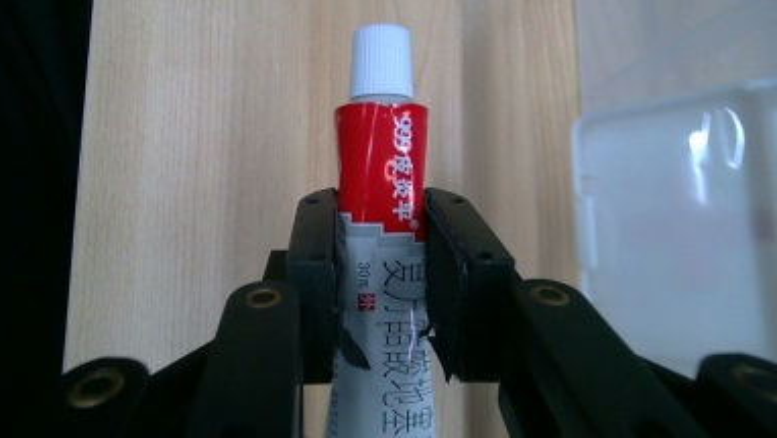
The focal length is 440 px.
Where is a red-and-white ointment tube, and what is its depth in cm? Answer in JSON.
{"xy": [383, 406], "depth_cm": 8.5}
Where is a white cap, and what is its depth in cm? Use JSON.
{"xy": [379, 41], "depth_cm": 9.3}
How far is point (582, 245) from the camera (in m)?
0.123
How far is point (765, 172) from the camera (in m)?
0.099
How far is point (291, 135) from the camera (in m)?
0.170
